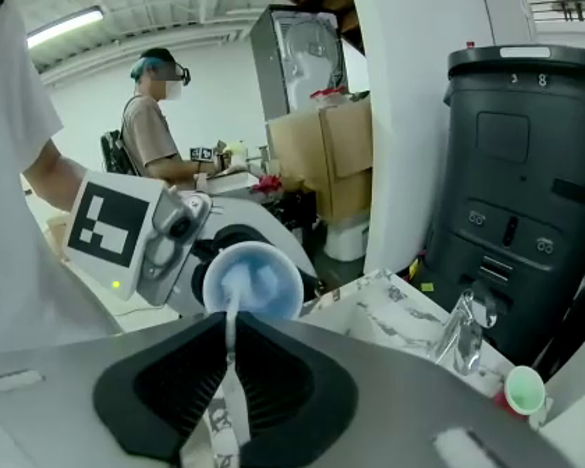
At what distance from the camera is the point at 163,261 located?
0.14 metres

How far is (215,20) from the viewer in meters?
1.70

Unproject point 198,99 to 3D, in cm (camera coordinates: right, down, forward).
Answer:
(-130.4, -200.2, 249.7)

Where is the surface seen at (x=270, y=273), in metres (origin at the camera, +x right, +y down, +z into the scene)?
(-0.017, 0.033, 0.172)

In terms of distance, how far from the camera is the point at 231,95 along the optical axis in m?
2.67

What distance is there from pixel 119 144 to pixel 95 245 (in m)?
0.93

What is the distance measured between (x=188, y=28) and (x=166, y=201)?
3.52 meters

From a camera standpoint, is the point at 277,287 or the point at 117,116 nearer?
the point at 277,287

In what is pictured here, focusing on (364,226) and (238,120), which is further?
(238,120)

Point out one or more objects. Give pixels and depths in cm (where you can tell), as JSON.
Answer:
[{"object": "cup", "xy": [256, 277], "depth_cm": 17.2}, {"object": "white brush", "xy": [231, 334], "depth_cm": 10.5}, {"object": "black bin", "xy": [529, 178]}]

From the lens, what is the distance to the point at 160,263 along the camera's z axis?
0.14 m

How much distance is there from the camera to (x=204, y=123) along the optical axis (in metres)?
2.66

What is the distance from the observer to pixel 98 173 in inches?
3.96

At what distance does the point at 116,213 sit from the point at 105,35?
11.889 ft

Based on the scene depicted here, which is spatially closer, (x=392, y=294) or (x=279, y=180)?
(x=392, y=294)

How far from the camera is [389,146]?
2.378 feet

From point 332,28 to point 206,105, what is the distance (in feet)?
7.04

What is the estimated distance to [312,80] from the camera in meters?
1.32
